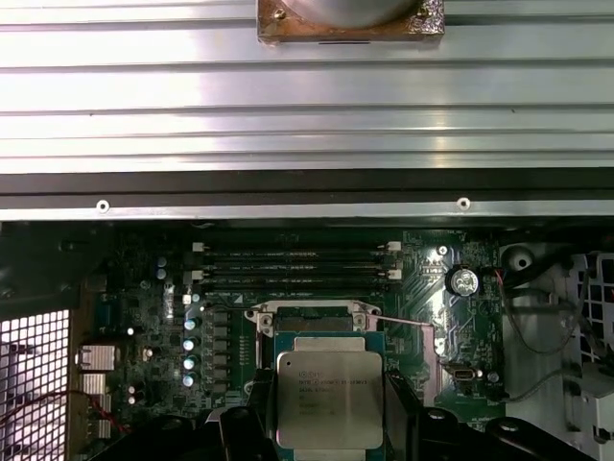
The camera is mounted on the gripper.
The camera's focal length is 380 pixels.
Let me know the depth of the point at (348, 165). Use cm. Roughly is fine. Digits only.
32
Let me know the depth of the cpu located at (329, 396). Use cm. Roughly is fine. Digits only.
15
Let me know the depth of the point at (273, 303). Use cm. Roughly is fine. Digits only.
29
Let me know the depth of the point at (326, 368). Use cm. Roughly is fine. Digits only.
15
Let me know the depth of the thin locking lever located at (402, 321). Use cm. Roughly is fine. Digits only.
28
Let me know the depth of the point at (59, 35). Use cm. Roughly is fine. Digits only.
33
